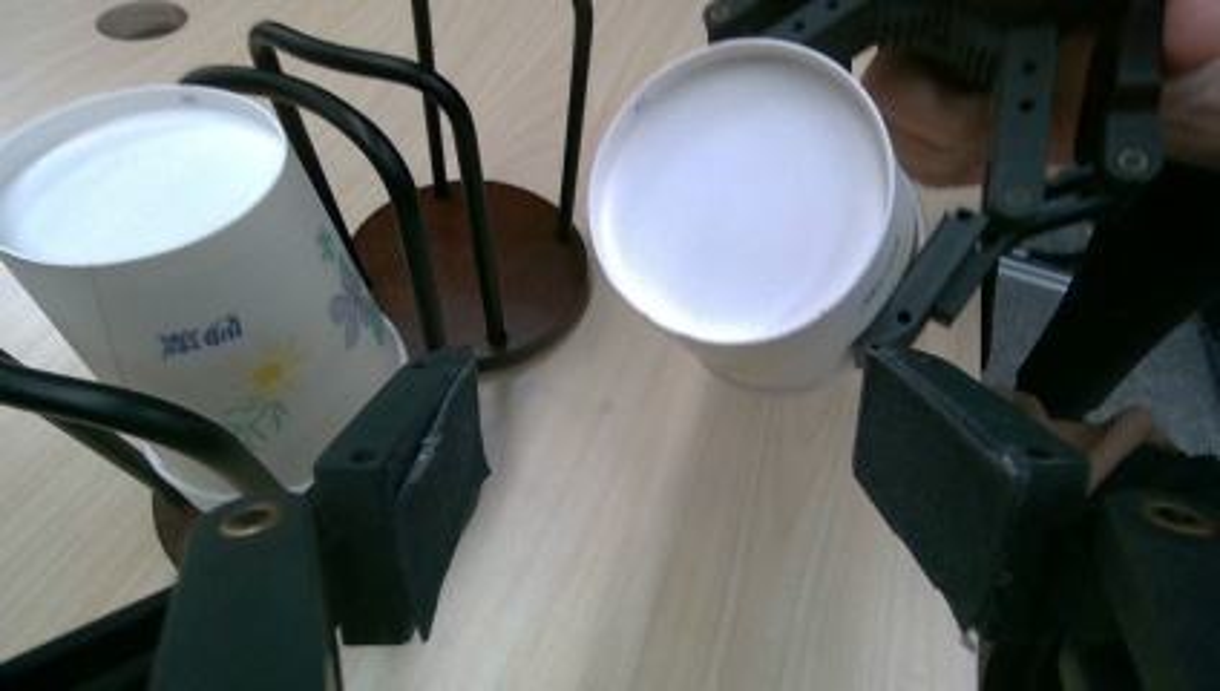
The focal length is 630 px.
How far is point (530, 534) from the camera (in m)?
0.220
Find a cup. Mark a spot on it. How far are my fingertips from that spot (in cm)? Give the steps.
Where the fingertips would meet: pixel (664, 387), depth ≈ 11.4 cm
Cup: pixel (179, 263), depth ≈ 10.9 cm
Ahead = object depth - fingertip depth = 10.9 - 11.4 = -0.5 cm
Right of the fingertips ≈ -8.5 cm
Down from the fingertips ≈ -2.2 cm
Straight-line distance = √(ahead² + right² + down²) = √((-0.5)² + (-8.5)² + (-2.2)²) = 8.8 cm
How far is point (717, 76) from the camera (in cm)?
11.0
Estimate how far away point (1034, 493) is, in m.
0.067
